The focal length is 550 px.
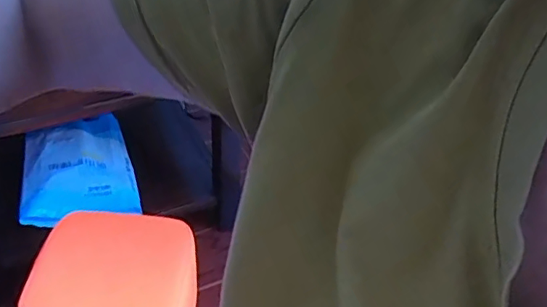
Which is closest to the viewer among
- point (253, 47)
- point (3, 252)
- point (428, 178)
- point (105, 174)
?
point (428, 178)

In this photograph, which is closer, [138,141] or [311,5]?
[311,5]

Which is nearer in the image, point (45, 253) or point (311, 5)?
point (311, 5)

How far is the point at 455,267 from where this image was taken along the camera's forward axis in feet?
0.659

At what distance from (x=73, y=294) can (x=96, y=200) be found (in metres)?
0.284

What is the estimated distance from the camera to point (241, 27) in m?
0.257

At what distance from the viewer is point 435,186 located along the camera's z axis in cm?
20.4

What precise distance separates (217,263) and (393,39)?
1.073 meters

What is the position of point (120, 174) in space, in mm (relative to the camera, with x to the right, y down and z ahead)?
(-333, 47, 1205)

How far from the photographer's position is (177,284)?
97.5cm

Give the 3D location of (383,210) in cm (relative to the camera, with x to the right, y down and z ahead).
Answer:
(4.3, 2.3, 21.9)

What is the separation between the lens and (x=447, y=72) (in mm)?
202

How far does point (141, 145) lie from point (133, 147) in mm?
19

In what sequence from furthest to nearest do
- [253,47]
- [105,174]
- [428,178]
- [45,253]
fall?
[105,174], [45,253], [253,47], [428,178]

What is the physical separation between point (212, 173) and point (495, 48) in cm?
106.1

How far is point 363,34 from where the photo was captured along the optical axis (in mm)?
218

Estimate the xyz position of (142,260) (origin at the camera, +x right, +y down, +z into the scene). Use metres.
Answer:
(-0.236, 0.193, 0.994)

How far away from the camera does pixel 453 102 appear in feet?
0.641

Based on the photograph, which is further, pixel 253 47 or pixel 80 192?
pixel 80 192

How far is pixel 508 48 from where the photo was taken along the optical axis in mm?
186

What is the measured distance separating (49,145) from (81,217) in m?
0.242

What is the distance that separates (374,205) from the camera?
0.221m

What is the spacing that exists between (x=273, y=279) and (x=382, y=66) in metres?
0.110
